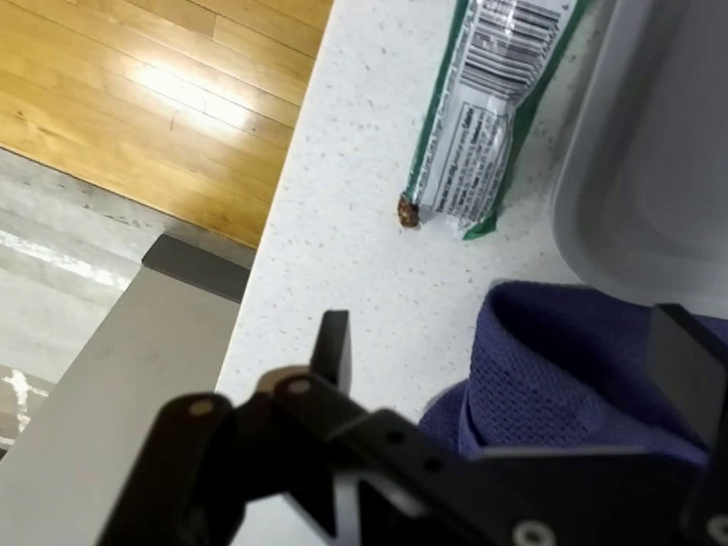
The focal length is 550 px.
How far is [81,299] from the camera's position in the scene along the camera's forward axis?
5.927ft

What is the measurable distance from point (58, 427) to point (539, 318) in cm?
116.2

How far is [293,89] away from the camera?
119.0cm

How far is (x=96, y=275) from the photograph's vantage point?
1.713m

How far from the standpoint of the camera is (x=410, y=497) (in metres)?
0.080

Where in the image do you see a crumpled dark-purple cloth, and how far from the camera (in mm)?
[535,395], 268 mm

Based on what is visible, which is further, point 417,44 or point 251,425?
point 417,44

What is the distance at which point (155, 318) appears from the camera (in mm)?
1378

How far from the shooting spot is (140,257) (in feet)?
5.301

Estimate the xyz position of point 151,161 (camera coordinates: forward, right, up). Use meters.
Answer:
(1.386, -0.519, 0.275)

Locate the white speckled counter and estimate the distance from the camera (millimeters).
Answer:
(375, 318), 325 millimeters

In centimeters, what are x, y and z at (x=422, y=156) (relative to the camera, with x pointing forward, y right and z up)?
(22.0, 2.3, 4.7)

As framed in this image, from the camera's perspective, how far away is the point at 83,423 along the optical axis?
117.5 cm

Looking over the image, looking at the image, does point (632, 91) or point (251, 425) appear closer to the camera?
point (251, 425)

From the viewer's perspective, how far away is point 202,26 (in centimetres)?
113.3

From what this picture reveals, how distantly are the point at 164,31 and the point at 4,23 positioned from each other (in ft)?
1.172

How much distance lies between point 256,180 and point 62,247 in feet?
2.269

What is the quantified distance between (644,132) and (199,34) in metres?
1.121

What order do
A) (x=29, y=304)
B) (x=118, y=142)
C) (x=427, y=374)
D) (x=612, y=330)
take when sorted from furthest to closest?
(x=29, y=304), (x=118, y=142), (x=427, y=374), (x=612, y=330)
